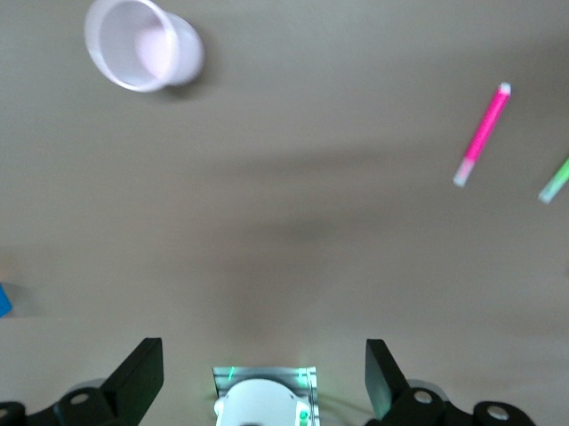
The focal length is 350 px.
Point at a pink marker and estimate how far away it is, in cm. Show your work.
Position in the image: (482, 135)
Edge pixels: (457, 184), (507, 84)
Span in the image = √((507 - 457)² + (184 - 84)²) = 112 px
Real span ≈ 13.7 cm
Depth = focal length × real span / span in the image = 350 × 13.7 / 112 = 42.8 cm
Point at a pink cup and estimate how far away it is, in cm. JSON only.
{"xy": [142, 44], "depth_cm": 41.7}
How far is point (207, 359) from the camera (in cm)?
65.5
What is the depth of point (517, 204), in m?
0.487
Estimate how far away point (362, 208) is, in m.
0.504
